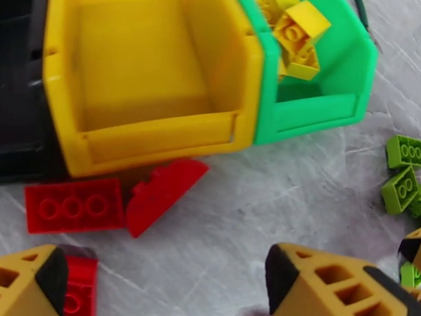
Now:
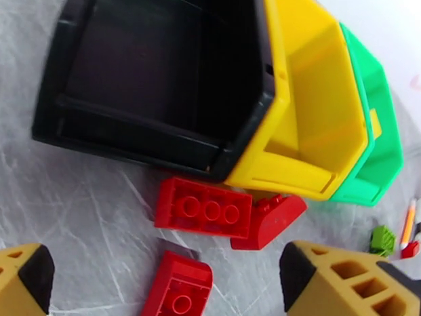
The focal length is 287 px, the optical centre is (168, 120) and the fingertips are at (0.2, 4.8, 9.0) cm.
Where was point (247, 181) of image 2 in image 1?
[89, 168]
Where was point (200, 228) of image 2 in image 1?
[68, 226]
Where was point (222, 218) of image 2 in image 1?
[85, 211]
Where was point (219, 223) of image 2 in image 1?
[86, 217]
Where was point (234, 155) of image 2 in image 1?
[49, 150]
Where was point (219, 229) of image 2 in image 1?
[90, 223]
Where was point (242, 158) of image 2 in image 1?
[62, 149]
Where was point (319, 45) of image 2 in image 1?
out of view
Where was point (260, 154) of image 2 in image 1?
[78, 137]
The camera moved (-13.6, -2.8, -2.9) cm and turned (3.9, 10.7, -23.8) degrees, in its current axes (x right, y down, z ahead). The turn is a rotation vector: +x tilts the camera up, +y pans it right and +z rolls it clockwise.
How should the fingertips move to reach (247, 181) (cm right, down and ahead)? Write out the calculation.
Same point in image 1: (89, 168)
Lens distortion: small
Without the rotation = (89, 168) rotated by (-3.9, -10.7, 23.8) degrees = (9, 141)
Disparity in x = 9 - 247 = -238 px
Pixels from centre = 9 - 168 = -159 px
Depth = (focal length · move right - pixels from centre · move ahead) / disparity = (287 · (-13.6) - (-159) · (-2.9)) / (-238) = (-3903.2 - 461.1) / (-238) = -4364.3 / (-238) = 18.3 cm
Right of the camera ≈ 5.2 cm
Down from the camera ≈ 4.0 cm
Offset = (right, down, depth) - fingertips = (5.2, 4.0, 18.3) - (0.2, 4.8, 9.0) = (5.0, -0.8, 9.3) cm
Between the fingers? no
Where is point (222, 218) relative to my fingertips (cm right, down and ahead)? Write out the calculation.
Same point in image 1: (85, 211)
Lens distortion: small
Without the rotation = (85, 211) rotated by (-3.9, -10.7, 23.8) degrees = (-17, 184)
Disparity in x = -17 - 222 = -239 px
Pixels from centre = -17 - 168 = -185 px
Depth = (focal length · move right - pixels from centre · move ahead) / disparity = (287 · (-13.6) - (-185) · (-2.9)) / (-239) = (-3903.2 - 536.5) / (-239) = -4439.7 / (-239) = 18.6 cm
Right of the camera ≈ 3.7 cm
Down from the camera ≈ 6.7 cm
Offset = (right, down, depth) - fingertips = (3.7, 6.7, 18.6) - (0.2, 4.8, 9.0) = (3.5, 1.9, 9.6) cm
Between the fingers? no
